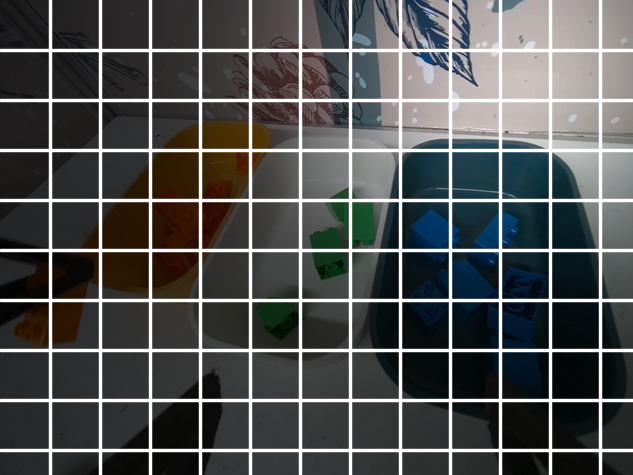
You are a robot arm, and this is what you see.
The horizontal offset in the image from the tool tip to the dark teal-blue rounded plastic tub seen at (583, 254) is 184 mm right.
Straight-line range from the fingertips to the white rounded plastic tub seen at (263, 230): 262 mm.
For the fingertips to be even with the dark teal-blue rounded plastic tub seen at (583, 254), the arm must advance 117 mm.
